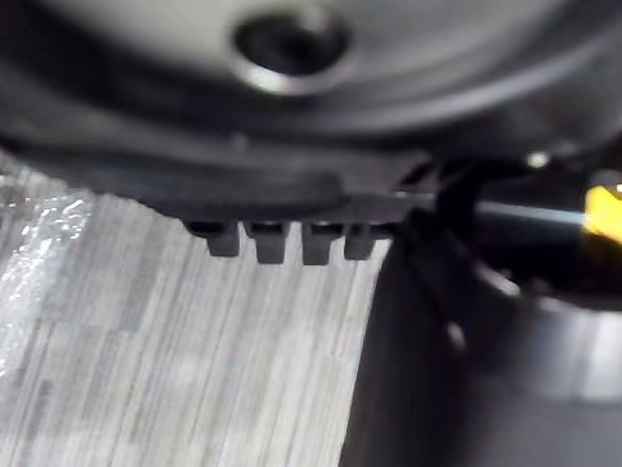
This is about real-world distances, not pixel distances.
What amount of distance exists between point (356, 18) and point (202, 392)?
75.4cm

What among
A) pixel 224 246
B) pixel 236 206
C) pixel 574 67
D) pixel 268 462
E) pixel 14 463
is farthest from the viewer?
pixel 268 462

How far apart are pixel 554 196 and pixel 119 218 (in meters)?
0.651

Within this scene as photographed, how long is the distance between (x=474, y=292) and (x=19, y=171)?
66.0 cm

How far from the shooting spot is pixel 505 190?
52 mm

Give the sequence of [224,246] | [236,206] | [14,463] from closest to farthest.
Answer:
[236,206]
[224,246]
[14,463]

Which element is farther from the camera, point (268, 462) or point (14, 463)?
point (268, 462)

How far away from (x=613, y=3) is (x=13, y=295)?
0.685 meters

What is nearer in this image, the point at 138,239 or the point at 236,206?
the point at 236,206

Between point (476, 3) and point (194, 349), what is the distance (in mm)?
722

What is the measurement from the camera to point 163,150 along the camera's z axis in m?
0.051

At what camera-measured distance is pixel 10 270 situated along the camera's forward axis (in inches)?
20.88

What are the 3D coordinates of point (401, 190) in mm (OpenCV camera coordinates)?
(14, -7, 61)

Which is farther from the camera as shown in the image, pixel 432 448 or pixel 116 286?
pixel 116 286

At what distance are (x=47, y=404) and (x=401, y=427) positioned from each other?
27.13 inches

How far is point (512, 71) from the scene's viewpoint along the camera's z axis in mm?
43

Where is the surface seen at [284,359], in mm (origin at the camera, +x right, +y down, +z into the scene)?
(-56, 272, 791)

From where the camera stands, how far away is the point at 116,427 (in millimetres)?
598

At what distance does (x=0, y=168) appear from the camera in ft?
1.724

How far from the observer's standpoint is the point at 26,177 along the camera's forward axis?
540mm

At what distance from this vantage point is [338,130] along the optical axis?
0.156 feet

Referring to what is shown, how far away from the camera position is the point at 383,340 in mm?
63

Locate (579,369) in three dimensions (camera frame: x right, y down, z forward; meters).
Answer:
(0.031, 0.016, 0.043)
